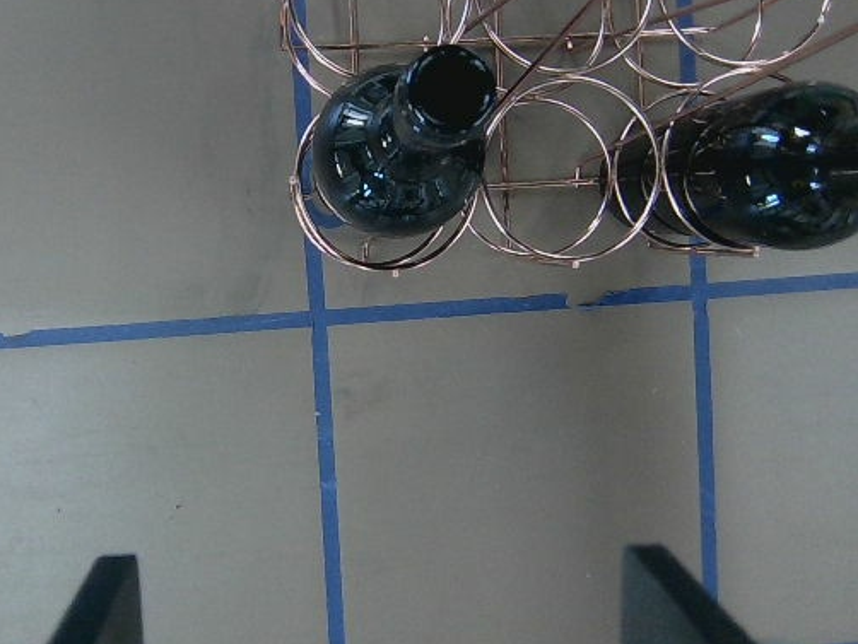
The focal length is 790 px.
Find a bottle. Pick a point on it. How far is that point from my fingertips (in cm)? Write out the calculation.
Where the fingertips would meet: at (376, 568), depth ≈ 16.0 cm
Bottle: at (402, 132), depth ≈ 25.1 cm
Forward = object depth - fingertip depth = 25.1 - 16.0 = 9.1 cm
Right of the fingertips ≈ 1.4 cm
Down from the fingertips ≈ -10.4 cm
Total distance = √(forward² + right² + down²) = √(9.1² + 1.4² + (-10.4)²) = 13.9 cm
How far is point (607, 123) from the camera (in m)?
0.479
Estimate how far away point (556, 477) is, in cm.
48.9
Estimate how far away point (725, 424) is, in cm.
49.1
